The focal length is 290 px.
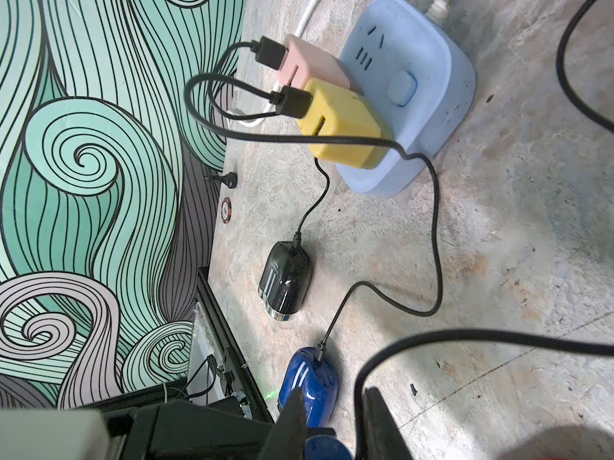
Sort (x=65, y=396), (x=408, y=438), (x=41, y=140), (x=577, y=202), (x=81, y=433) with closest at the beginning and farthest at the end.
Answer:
(x=81, y=433), (x=577, y=202), (x=408, y=438), (x=41, y=140), (x=65, y=396)

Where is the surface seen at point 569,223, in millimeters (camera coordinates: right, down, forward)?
(116, -3, 120)

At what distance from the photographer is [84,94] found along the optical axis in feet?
1.414

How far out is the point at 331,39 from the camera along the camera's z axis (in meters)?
0.266

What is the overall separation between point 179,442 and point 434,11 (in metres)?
0.236

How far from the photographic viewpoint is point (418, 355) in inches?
7.16

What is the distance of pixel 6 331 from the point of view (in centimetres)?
49.6

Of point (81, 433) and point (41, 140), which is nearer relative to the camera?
point (81, 433)

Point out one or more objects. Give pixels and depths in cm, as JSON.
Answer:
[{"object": "yellow adapter", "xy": [339, 124], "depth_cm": 15.1}, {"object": "corded black shaver", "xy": [285, 282], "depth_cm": 27.7}, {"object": "light blue power strip", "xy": [404, 94], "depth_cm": 16.0}, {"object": "pink adapter", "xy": [307, 66], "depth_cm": 16.5}]

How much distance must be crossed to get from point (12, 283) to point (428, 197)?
0.604 m

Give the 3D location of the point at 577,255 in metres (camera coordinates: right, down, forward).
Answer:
(0.117, 0.010, 0.118)

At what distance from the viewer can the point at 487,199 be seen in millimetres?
149

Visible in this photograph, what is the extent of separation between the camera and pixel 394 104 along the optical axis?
0.548 ft

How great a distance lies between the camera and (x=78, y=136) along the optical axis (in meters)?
0.444

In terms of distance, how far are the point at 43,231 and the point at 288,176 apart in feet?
1.323

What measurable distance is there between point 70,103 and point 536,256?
0.550 metres

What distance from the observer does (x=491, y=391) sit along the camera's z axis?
0.145 m

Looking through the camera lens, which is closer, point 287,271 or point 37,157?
point 287,271
